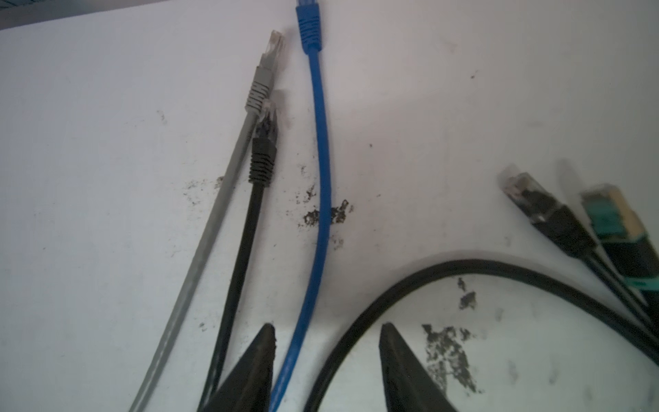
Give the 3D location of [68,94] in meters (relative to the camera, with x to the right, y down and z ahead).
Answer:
(-0.162, -0.063, 0.144)

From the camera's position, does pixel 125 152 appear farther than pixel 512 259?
Yes

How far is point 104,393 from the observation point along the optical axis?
0.121m

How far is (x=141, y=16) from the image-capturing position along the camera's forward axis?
0.487ft

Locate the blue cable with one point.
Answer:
[321,199]

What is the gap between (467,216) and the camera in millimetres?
121

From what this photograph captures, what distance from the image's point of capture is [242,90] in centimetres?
13.8

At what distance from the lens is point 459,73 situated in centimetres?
13.0

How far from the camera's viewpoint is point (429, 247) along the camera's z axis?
0.393 ft

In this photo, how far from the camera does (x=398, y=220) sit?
0.402ft

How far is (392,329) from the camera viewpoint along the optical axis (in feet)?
0.289

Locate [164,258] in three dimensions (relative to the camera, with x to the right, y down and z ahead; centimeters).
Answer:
(-9.1, 2.9, 12.8)

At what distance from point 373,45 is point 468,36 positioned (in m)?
0.054

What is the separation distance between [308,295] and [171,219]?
87 mm

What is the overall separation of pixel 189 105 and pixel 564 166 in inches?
8.29

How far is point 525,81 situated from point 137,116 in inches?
8.85

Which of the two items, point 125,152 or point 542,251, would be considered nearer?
point 542,251
